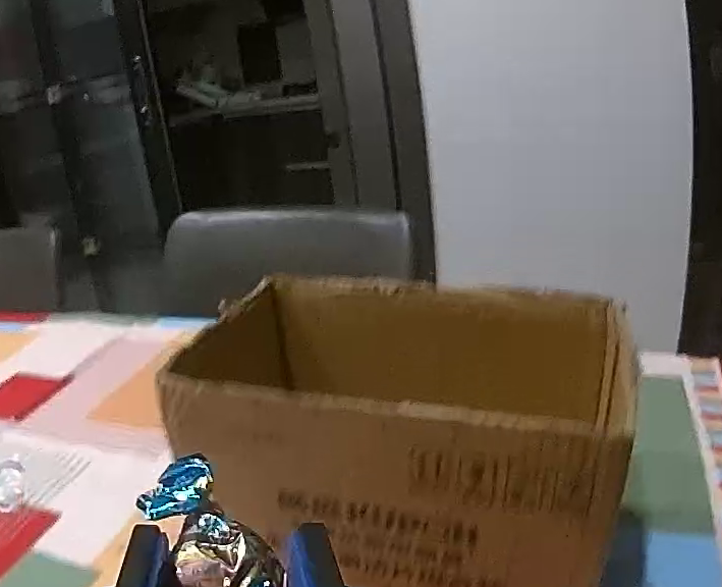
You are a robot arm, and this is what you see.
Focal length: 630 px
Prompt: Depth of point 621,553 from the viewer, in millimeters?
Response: 358 millimeters

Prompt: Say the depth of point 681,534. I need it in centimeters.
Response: 37 centimeters

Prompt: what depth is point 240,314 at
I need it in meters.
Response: 0.39 meters

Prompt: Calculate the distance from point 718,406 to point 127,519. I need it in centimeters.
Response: 51 centimeters

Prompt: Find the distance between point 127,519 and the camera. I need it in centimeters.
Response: 42 centimeters

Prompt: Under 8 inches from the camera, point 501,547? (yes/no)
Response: No

